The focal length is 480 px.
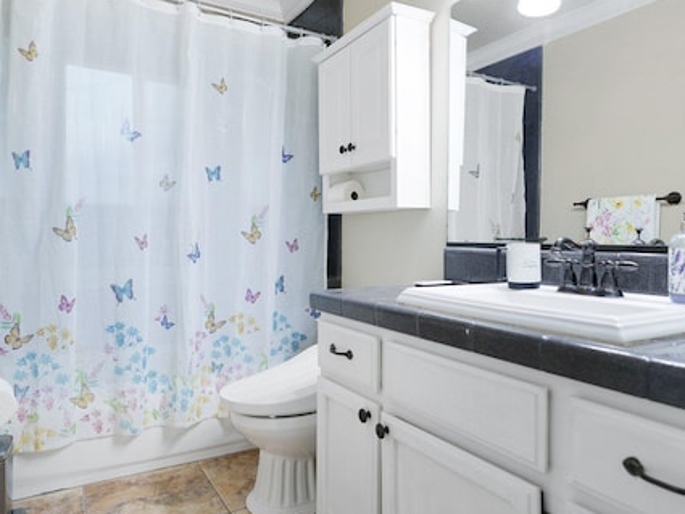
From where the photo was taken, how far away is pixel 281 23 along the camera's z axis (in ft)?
9.34

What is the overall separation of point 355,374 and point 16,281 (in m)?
1.41

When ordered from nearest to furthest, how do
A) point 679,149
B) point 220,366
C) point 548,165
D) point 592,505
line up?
point 592,505, point 679,149, point 548,165, point 220,366

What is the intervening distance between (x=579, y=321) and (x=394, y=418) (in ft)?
1.77

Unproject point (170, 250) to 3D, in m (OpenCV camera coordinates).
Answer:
(-0.77, -0.03, 2.11)

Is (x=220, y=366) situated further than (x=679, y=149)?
Yes

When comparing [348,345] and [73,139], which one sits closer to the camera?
[348,345]

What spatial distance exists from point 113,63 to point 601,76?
182 centimetres

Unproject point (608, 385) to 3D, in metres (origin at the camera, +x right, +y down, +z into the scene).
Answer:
(0.40, 0.19, 0.75)

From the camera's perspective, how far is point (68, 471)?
6.58ft

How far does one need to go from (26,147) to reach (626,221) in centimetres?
207

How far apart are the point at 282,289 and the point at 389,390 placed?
4.13ft

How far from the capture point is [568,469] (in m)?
0.84

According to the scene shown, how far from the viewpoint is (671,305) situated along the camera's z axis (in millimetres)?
1035

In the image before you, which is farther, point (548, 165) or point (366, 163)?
point (366, 163)

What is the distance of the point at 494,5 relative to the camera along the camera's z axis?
5.45ft

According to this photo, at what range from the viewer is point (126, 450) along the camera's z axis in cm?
211

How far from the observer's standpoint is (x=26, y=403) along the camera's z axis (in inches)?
74.0

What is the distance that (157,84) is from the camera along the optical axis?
2043mm

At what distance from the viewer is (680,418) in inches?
27.2

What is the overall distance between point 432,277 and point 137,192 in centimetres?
129

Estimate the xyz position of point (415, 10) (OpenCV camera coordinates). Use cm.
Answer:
(28, -95, 184)

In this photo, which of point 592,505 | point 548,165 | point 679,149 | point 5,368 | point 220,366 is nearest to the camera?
point 592,505
